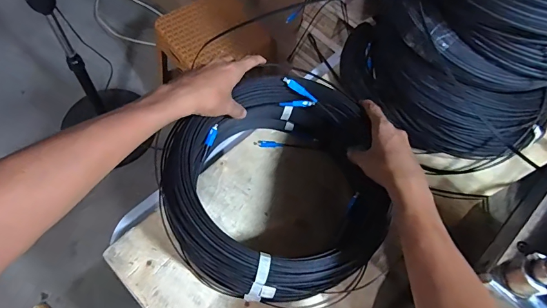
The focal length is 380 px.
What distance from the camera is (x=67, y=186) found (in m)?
0.337

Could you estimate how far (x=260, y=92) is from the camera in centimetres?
55.7

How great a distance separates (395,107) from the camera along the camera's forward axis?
0.657m

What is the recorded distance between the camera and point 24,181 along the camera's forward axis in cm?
30.4

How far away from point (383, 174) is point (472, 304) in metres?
0.172

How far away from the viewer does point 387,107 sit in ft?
2.181

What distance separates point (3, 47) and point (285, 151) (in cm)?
182.8

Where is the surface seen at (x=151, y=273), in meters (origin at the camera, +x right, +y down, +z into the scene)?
(-0.180, 0.176, 0.552)

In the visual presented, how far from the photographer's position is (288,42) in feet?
4.571

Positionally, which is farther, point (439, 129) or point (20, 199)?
point (439, 129)

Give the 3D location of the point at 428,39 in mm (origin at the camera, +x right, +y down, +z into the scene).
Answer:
(217, -160, 545)

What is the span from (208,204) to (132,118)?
0.833 ft

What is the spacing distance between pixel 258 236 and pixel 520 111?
0.438m

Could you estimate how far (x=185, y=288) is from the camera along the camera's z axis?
1.800 ft

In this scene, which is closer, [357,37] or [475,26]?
[475,26]

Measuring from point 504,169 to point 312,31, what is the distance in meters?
0.741

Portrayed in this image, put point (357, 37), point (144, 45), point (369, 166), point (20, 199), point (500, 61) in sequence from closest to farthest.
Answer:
1. point (20, 199)
2. point (369, 166)
3. point (500, 61)
4. point (357, 37)
5. point (144, 45)

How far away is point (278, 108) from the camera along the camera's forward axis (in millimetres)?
614

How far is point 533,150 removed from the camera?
2.352ft

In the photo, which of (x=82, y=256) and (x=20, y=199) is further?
(x=82, y=256)

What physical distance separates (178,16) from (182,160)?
868mm

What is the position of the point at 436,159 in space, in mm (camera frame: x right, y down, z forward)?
(291, 9, 699)

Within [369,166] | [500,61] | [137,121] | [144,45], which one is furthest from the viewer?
[144,45]
